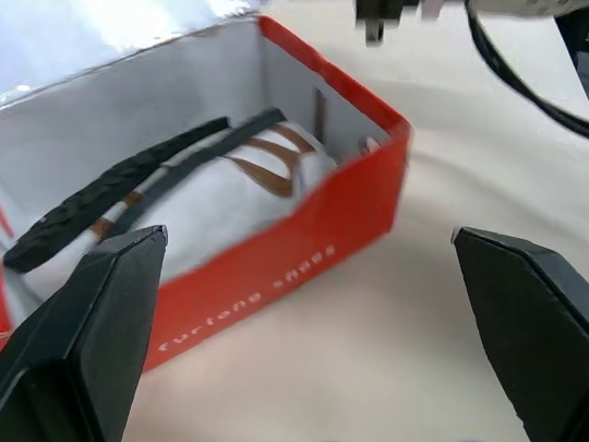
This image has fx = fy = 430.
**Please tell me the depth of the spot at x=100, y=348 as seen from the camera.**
Around 64 millimetres.

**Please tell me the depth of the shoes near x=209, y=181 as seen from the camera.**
Around 214 millimetres.

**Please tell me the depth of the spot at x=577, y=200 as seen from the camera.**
Around 289 millimetres.

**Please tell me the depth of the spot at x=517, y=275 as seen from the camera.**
Around 80 millimetres.

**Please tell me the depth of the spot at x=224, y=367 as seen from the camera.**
Around 212 millimetres.

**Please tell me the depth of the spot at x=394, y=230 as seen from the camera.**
Around 262 millimetres.

